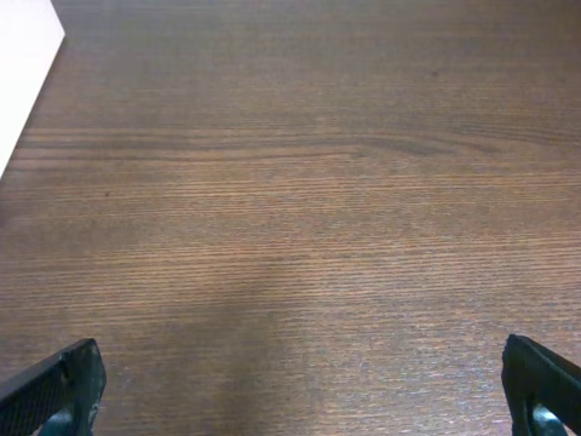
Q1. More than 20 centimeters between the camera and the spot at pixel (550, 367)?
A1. No

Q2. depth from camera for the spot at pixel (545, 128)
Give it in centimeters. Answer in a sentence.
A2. In camera coordinates, the spot at pixel (545, 128) has a depth of 28.7 centimeters.

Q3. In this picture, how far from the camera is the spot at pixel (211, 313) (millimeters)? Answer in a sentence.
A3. Measured from the camera, the spot at pixel (211, 313) is 199 millimeters away.

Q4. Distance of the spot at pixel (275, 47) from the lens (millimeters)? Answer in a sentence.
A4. The spot at pixel (275, 47) appears at a camera distance of 322 millimeters.

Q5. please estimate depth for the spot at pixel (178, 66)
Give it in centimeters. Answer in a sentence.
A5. The distance between the lens and the spot at pixel (178, 66) is 30.2 centimeters.

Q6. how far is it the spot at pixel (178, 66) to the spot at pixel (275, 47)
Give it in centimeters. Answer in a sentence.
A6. The real-world distance between the spot at pixel (178, 66) and the spot at pixel (275, 47) is approximately 8.0 centimeters.

